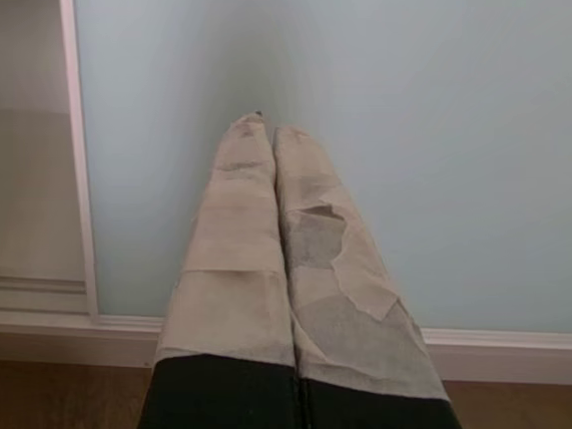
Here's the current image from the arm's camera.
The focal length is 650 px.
Would pixel x=498, y=257 be farther from the viewpoint than pixel x=444, y=38? Yes or no?
Yes
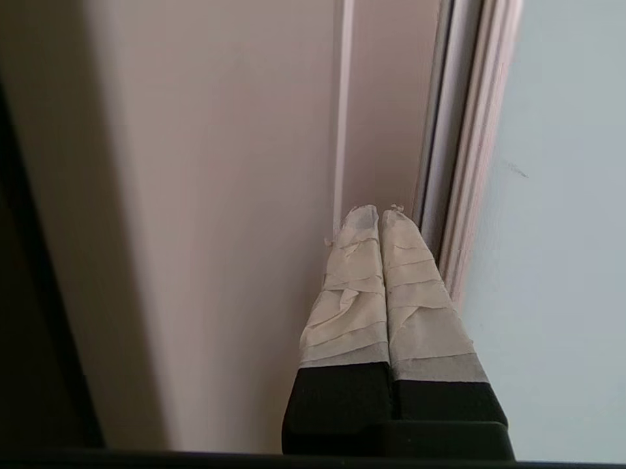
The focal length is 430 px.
Would pixel x=36, y=45 be farther from the viewpoint than pixel x=149, y=337? Yes or no?
No
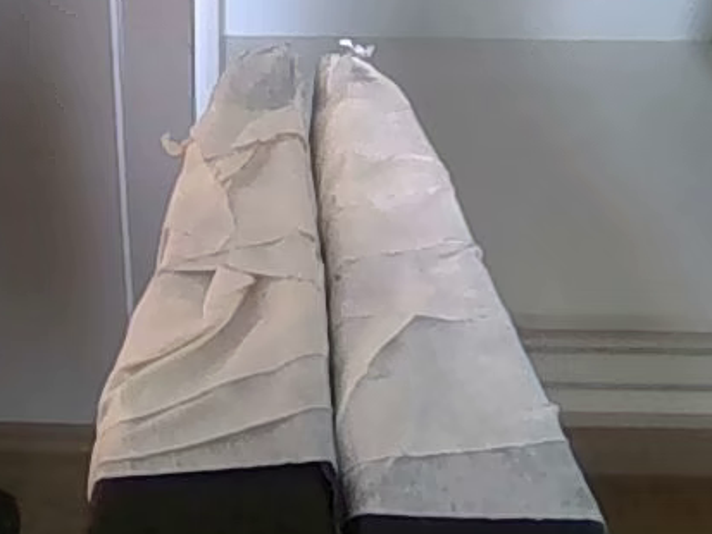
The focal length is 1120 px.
Would pixel x=621, y=142 be farther from the viewpoint than pixel x=173, y=19? Yes or no?
Yes
